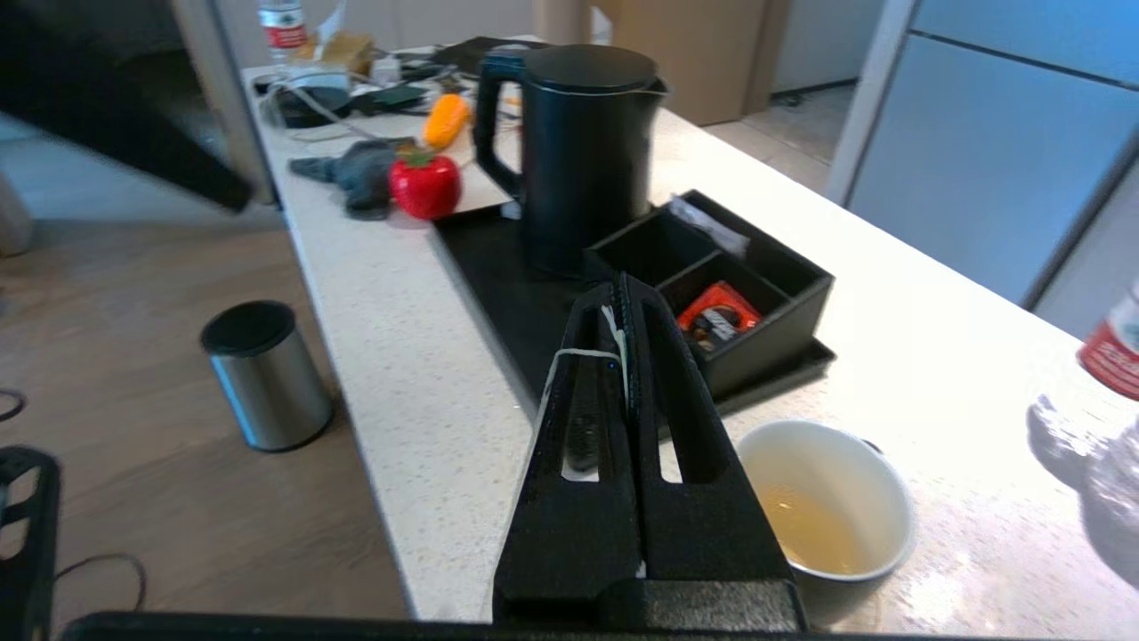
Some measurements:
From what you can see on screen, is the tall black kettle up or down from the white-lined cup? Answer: Up.
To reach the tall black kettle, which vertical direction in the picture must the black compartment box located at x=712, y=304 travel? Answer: Up.
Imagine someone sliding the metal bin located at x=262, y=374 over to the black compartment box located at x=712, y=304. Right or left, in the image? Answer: Right.
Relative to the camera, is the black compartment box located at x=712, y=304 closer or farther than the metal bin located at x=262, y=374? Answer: Closer.
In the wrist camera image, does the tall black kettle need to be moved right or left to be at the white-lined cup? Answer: Right.
